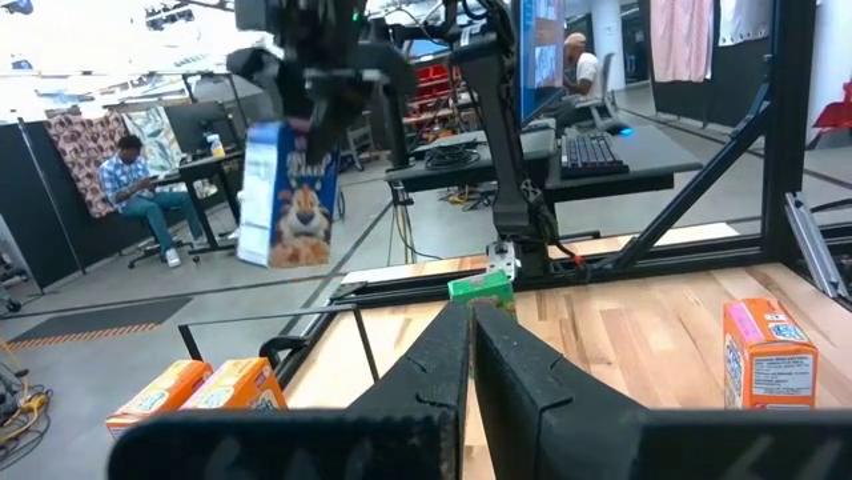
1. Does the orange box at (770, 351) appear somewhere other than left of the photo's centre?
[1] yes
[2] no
1
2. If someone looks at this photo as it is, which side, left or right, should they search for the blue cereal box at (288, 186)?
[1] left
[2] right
1
